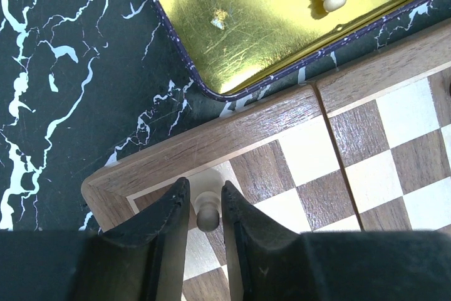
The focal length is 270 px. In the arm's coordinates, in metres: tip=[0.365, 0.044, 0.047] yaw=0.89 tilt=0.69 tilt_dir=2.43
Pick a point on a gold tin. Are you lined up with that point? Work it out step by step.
Gold tin: pixel (245, 37)
Spot straight below the gripper: (204, 182)
Error right in the image ≈ 0.024 m
Error up in the image ≈ 0.083 m
Image right, in the arm's axes = (cos(yaw), sin(yaw)) = (cos(0.89), sin(0.89)) = (0.629, 0.777)
Image up, in the arm's axes = (-sin(yaw), cos(yaw)) = (-0.777, 0.629)
Move = error right * image right + error up * image up = 0.024 * (0.629, 0.777) + 0.083 * (-0.777, 0.629) = (-0.049, 0.071) m
Target = tip + move = (0.365, 0.044) + (-0.049, 0.071) = (0.316, 0.115) m
Distance to move = sqrt((-0.049)^2 + 0.071^2) = 0.086 m
Lined up (within 0.02 m)? 0.086 >= 0.02, so no
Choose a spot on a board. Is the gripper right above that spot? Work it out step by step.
Board: pixel (339, 153)
Spot straight below the gripper: (204, 182)
Error right in the image ≈ 0.076 m
Error up in the image ≈ 0.017 m
Image right, in the arm's axes = (cos(yaw), sin(yaw)) = (cos(0.89), sin(0.89)) = (0.629, 0.777)
Image up, in the arm's axes = (-sin(yaw), cos(yaw)) = (-0.777, 0.629)
Move = error right * image right + error up * image up = 0.076 * (0.629, 0.777) + 0.017 * (-0.777, 0.629) = (0.035, 0.070) m
Target = tip + move = (0.365, 0.044) + (0.035, 0.070) = (0.400, 0.114) m
Distance to move = sqrt(0.035^2 + 0.070^2) = 0.078 m
Lined up (within 0.02 m)? 0.078 >= 0.02, so no
